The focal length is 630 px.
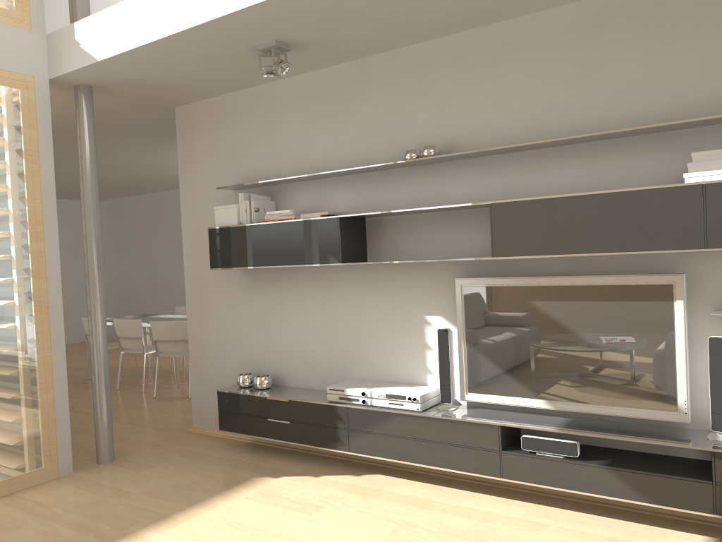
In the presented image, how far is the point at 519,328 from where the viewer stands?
3.51m

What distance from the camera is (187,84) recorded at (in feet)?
14.9

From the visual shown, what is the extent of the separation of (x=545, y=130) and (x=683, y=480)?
1.90m

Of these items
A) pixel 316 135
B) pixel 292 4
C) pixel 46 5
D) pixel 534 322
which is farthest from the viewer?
pixel 46 5

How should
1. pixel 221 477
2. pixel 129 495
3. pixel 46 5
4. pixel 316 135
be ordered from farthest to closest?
pixel 46 5, pixel 316 135, pixel 221 477, pixel 129 495

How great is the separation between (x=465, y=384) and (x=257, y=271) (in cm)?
187

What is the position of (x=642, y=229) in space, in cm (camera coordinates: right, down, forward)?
(132, -20, 293)

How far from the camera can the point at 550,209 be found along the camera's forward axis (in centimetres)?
317

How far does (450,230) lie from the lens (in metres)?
3.82

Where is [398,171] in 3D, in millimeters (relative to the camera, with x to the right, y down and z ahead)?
(242, -635, 4009)

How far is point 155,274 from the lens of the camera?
37.4 ft

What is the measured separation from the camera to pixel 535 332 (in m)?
3.46

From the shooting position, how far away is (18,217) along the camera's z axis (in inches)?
160

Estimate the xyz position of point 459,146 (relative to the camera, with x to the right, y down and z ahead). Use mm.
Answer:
(592, -749, 3762)

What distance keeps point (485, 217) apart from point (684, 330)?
1222mm

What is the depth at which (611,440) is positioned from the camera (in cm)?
335

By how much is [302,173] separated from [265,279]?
2.81 feet

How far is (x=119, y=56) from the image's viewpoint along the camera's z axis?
385 cm

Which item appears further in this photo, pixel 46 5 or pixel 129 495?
pixel 46 5

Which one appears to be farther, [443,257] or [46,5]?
[46,5]

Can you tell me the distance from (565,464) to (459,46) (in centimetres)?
243

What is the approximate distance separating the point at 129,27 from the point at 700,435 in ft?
12.6

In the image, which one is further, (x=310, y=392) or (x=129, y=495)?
(x=310, y=392)
